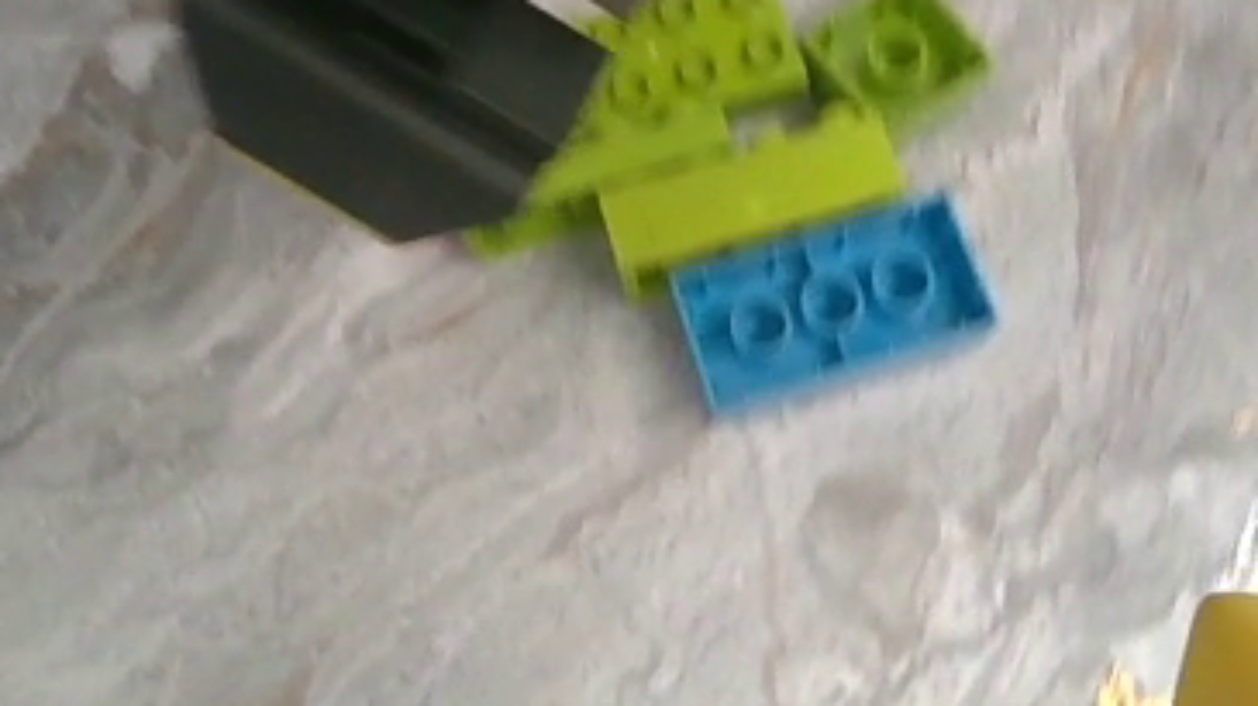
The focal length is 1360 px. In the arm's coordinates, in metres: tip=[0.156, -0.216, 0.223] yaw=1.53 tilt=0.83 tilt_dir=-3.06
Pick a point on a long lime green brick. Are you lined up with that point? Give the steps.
Long lime green brick: pixel (808, 177)
Going straight down, the gripper lands at: (696, 688)
Offset right in the image ~ 0.029 m
Offset up in the image ~ 0.102 m
Image right, in the arm's axes = (cos(yaw), sin(yaw)) = (cos(1.53), sin(1.53)) = (0.041, 0.999)
Image up, in the arm's axes = (-sin(yaw), cos(yaw)) = (-0.999, 0.041)
Move = offset right * image right + offset up * image up = 0.029 * (0.041, 0.999) + 0.102 * (-0.999, 0.041) = (-0.101, 0.033) m
Goal = tip + move = (0.156, -0.216) + (-0.101, 0.033) = (0.055, -0.183) m
Length of the move = sqrt((-0.101)**2 + 0.033**2) = 0.106 m
Lined up (within 0.02 m)? 0.106 >= 0.02, so no
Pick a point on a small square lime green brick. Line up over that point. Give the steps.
Small square lime green brick: pixel (897, 56)
Going straight down, the gripper lands at: (696, 688)
Offset right in the image ~ 0.052 m
Offset up in the image ~ 0.136 m
Image right, in the arm's axes = (cos(yaw), sin(yaw)) = (cos(1.53), sin(1.53)) = (0.041, 0.999)
Image up, in the arm's axes = (-sin(yaw), cos(yaw)) = (-0.999, 0.041)
Move = offset right * image right + offset up * image up = 0.052 * (0.041, 0.999) + 0.136 * (-0.999, 0.041) = (-0.134, 0.058) m
Goal = tip + move = (0.156, -0.216) + (-0.134, 0.058) = (0.022, -0.158) m
Length of the move = sqrt((-0.134)**2 + 0.058**2) = 0.146 m
Lined up before moving (within 0.02 m)? 0.146 >= 0.02, so no
